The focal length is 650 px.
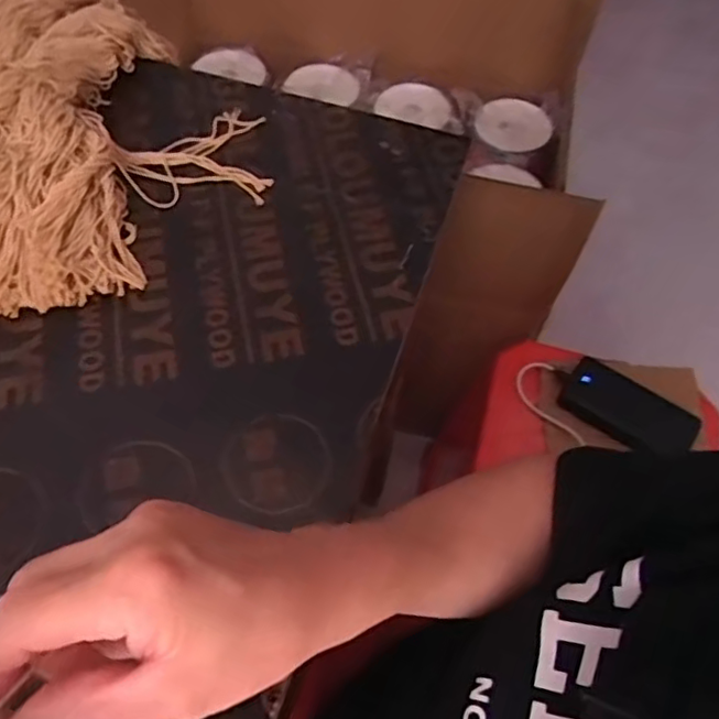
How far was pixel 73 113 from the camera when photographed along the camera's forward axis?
48.3 centimetres

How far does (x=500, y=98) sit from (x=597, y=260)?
86.5cm

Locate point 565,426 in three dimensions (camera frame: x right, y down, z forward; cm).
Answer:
(24.6, 8.0, 77.5)

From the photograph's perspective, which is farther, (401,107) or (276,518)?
(401,107)

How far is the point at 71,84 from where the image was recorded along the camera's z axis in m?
0.504

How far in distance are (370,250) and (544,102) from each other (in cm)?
77.2

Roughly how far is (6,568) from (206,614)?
0.186 m

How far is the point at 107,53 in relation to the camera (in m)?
0.532

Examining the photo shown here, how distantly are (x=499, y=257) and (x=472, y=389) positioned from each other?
0.285 metres

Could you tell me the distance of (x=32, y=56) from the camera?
1.629 feet

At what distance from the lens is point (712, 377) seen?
78.53 inches

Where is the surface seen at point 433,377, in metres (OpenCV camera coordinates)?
(0.115, 0.027, 1.013)

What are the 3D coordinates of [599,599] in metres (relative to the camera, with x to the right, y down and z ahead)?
(0.101, 0.101, 0.273)

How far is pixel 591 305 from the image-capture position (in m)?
1.844

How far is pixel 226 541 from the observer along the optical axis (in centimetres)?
24.9

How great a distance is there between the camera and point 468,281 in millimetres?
843

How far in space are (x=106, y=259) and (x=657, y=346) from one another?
6.331 feet

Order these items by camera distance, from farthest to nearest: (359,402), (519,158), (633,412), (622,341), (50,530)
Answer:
(622,341) > (519,158) > (633,412) > (359,402) > (50,530)

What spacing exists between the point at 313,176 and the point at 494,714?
0.390 meters

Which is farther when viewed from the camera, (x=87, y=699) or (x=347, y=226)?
(x=347, y=226)

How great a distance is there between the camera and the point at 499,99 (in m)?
1.081

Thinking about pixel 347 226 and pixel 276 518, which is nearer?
pixel 276 518

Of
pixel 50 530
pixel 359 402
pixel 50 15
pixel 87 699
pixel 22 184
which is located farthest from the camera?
pixel 359 402
